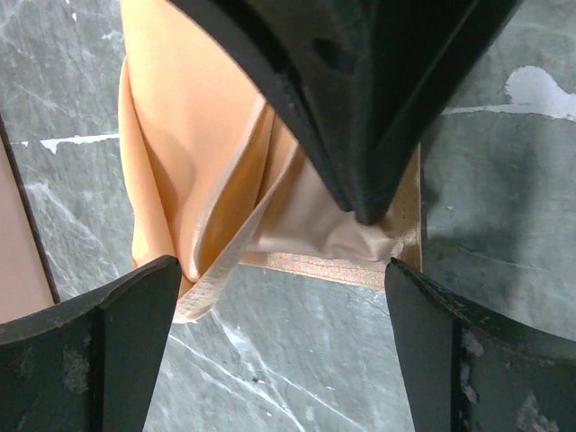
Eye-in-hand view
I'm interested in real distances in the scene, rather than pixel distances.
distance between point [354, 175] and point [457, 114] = 5.0 centimetres
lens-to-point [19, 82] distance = 27.9 centimetres
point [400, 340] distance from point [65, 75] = 25.0 centimetres
